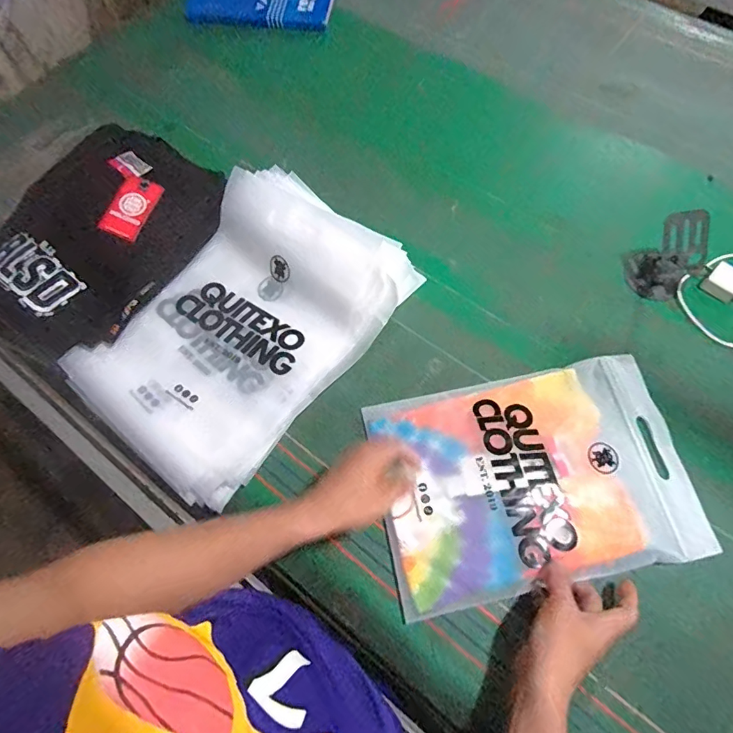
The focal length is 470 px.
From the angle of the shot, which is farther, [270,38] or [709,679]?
[270,38]

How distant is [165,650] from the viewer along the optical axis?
293mm

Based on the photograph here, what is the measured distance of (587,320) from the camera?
25.92 inches

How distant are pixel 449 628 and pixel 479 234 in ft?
1.782

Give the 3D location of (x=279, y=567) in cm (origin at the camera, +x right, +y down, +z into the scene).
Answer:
(-10.0, 23.2, 54.3)

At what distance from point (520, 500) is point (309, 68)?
90.9cm

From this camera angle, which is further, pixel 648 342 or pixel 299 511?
pixel 648 342

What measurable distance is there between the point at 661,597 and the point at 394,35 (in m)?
1.049

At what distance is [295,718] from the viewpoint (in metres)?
0.349

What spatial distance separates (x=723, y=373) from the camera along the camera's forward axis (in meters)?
0.607

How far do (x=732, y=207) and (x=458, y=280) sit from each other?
1.503 feet

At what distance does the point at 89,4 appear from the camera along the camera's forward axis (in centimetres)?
164.4

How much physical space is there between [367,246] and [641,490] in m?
0.434

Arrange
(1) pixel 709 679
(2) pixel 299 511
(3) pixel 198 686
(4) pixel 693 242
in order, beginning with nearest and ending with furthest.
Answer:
(3) pixel 198 686 → (2) pixel 299 511 → (1) pixel 709 679 → (4) pixel 693 242

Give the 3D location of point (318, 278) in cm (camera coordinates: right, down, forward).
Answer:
(-6.3, -11.8, 62.4)

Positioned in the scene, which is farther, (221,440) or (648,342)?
(648,342)

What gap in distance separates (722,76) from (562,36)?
0.300m

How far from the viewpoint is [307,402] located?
0.588 meters

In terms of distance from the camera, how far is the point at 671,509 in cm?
53.1

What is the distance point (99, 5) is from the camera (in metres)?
1.666

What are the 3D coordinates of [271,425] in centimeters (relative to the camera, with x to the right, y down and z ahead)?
(-11.6, 7.2, 57.5)

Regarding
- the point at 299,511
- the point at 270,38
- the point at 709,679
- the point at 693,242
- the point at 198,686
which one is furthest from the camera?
the point at 270,38

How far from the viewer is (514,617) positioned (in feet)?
1.645
